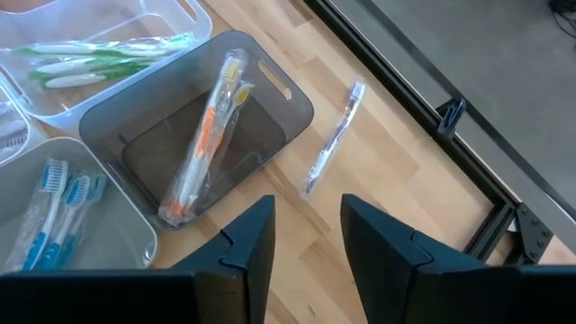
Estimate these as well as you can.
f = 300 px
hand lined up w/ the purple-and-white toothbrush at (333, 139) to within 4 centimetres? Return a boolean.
False

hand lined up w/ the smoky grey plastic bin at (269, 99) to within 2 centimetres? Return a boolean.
False

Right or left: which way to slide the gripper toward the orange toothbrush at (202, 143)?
Left

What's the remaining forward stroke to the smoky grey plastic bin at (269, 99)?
Approx. 26.7 centimetres

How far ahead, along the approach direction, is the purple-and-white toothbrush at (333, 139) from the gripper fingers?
Approx. 28.2 centimetres

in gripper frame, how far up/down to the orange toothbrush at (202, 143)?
3.6 centimetres down

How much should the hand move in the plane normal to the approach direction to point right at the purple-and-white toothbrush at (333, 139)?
5.1 centimetres to the right, 5.9 centimetres down

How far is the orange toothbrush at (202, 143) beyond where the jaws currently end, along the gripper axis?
Approx. 19.5 centimetres

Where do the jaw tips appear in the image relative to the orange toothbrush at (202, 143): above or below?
Below

